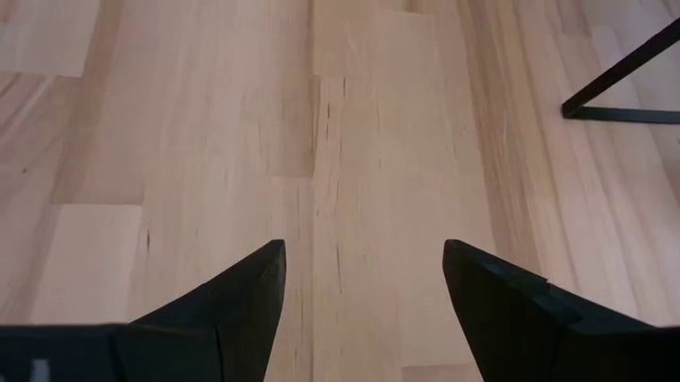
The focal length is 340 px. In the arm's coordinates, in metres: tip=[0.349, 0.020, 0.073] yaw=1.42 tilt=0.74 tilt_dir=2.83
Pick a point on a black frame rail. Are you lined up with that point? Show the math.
Black frame rail: pixel (575, 109)
Going straight down, the gripper lands at: (334, 282)
Gap right in the picture: about 0.170 m
Gap up in the picture: about 0.121 m
Picture right, in the arm's axes = (cos(yaw), sin(yaw)) = (cos(1.42), sin(1.42)) = (0.150, 0.989)
Picture up, in the arm's axes = (-sin(yaw), cos(yaw)) = (-0.989, 0.150)
Move = gap right * picture right + gap up * picture up = 0.170 * (0.150, 0.989) + 0.121 * (-0.989, 0.150) = (-0.094, 0.186) m
Goal = tip + move = (0.349, 0.020) + (-0.094, 0.186) = (0.255, 0.206) m
Length of the move = sqrt((-0.094)^2 + 0.186^2) = 0.208 m
Lined up (within 0.02 m)? 0.208 >= 0.02, so no
